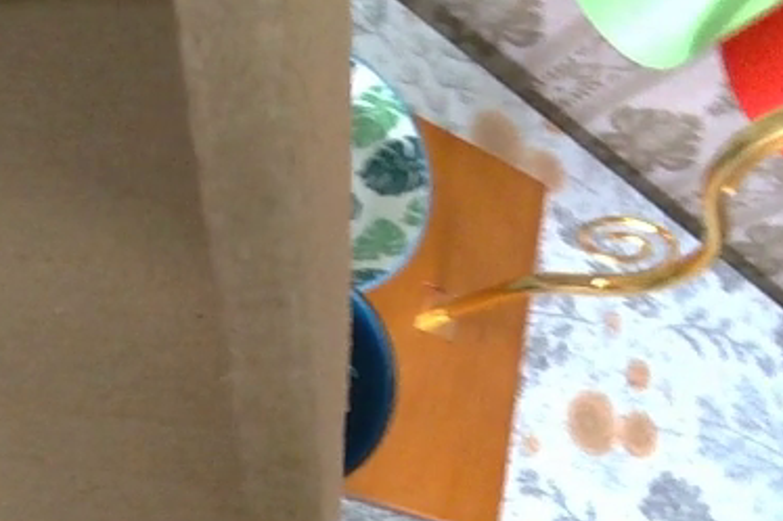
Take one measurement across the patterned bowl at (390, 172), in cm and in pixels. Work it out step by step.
Physical span: about 9.2 cm
Opposite edges: (391, 88), (391, 273)
Span in pixels = 273 - 88 = 185 px
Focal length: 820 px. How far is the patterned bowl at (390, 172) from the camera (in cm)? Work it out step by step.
Distance from the camera = focal length * physical span / span in pixels = 820 * 9.2 / 185 = 40.8 cm
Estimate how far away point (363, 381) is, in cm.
33.5
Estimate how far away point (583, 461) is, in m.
0.489
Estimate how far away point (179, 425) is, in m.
0.114
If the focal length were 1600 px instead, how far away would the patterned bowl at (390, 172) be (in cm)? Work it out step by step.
Distance from the camera = focal length * physical span / span in pixels = 1600 * 9.2 / 185 = 79.6 cm
